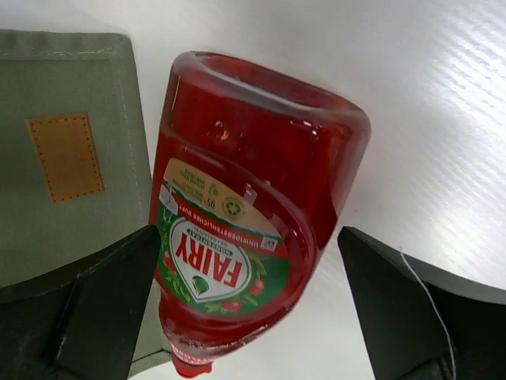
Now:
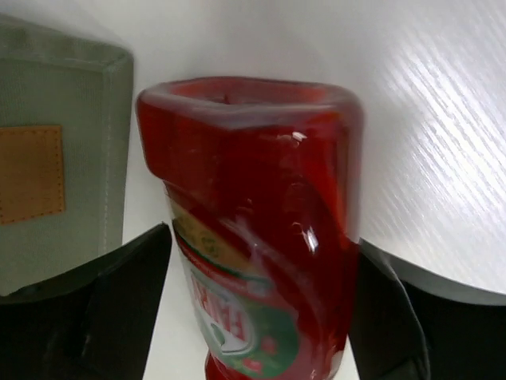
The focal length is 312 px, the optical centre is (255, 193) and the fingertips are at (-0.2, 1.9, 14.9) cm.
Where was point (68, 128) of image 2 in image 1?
[92, 113]
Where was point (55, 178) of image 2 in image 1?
[90, 160]
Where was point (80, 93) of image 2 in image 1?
[95, 80]
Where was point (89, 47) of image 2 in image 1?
[95, 39]
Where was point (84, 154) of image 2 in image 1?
[109, 135]
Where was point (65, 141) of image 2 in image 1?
[92, 126]
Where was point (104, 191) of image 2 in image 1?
[131, 167]
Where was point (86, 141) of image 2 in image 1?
[108, 123]
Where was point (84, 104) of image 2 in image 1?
[100, 89]
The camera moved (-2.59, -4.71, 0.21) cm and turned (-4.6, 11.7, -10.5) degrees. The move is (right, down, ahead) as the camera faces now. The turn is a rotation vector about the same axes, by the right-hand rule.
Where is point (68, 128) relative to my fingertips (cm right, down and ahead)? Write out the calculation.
Same point in image 1: (92, 113)
Lens distortion: small
With the camera's turn undone = (92, 113) rotated by (4.6, -11.7, 10.5) degrees = (17, 32)
Parallax in y = 32 − 128 = -96 px
Pixels from centre = 32 − 193 = -161 px
Depth = (focal length × move down − pixels from centre × move ahead) ÷ parallax = (312 × (-4.71) − (-161) × 0.21) ÷ (-96) = (-1469.52 − (-33.81)) ÷ (-96) = -1435.71 ÷ (-96) = 15.0 cm
Right of the camera = (x − centre x) × depth ÷ focal length = (68 − 255) × 15.0 ÷ 312 = -9.0 cm
Down from the camera = (y − centre y) × depth ÷ focal length = (128 − 193) × 15.0 ÷ 312 = -3.1 cm
From the fingertips = (right, down, depth) − fingertips = (-9.0, -3.1, 15.0) − (-0.2, 1.9, 14.9) = (-8.8, -5.0, 0.1) cm
Would closing now pinch that exact spot? no
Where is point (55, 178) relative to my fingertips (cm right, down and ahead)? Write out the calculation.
Same point in image 1: (90, 160)
Lens distortion: small
With the camera's turn undone = (90, 160) rotated by (4.6, -11.7, 10.5) degrees = (7, 87)
Parallax in y = 87 − 178 = -91 px
Pixels from centre = 87 − 193 = -106 px
Depth = (focal length × move down − pixels from centre × move ahead) ÷ parallax = (312 × (-4.71) − (-106) × 0.21) ÷ (-91) = (-1469.52 − (-22.26)) ÷ (-91) = -1447.26 ÷ (-91) = 15.9 cm
Right of the camera = (x − centre x) × depth ÷ focal length = (55 − 255) × 15.9 ÷ 312 = -10.2 cm
Down from the camera = (y − centre y) × depth ÷ focal length = (178 − 193) × 15.9 ÷ 312 = -0.8 cm
From the fingertips = (right, down, depth) − fingertips = (-10.2, -0.8, 15.9) − (-0.2, 1.9, 14.9) = (-10.0, -2.7, 1.0) cm
Would closing now pinch that exact spot? no
